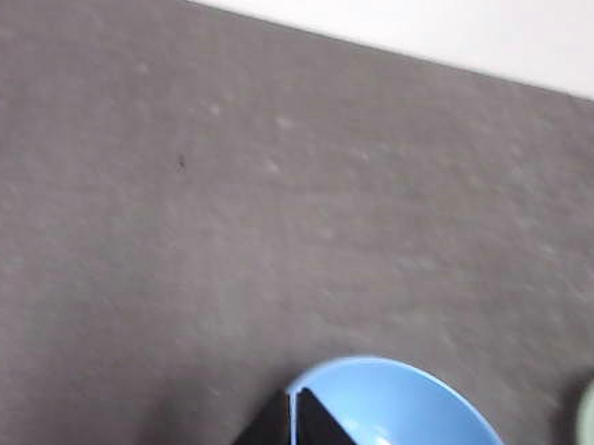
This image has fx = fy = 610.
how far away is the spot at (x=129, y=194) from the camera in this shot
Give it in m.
~0.449 m

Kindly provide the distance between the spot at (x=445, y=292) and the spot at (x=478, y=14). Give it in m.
~0.409 m

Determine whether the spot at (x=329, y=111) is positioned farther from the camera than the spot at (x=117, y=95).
yes

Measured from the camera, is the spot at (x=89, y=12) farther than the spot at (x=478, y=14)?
no

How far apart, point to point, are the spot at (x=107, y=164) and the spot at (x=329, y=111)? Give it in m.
~0.242 m

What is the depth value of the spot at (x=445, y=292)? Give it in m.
~0.480 m

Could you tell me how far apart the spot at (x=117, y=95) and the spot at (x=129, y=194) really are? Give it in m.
~0.120 m

